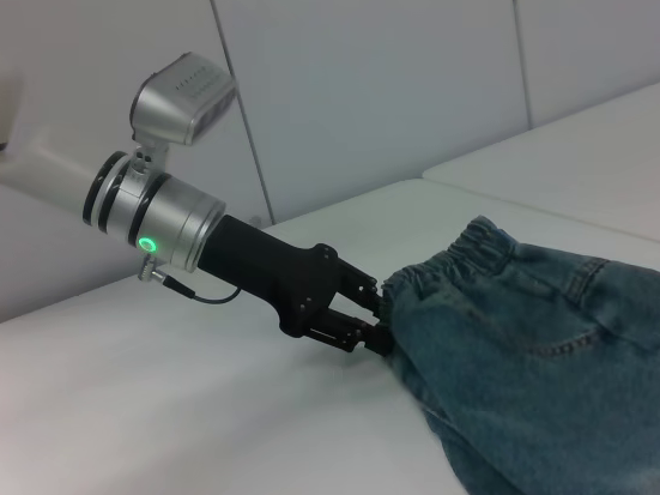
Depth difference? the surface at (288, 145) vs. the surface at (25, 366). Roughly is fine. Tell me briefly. 20 centimeters, approximately.
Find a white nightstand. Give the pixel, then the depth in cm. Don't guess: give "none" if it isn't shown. none
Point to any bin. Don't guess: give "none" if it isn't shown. none
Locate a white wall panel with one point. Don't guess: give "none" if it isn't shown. (381, 58)
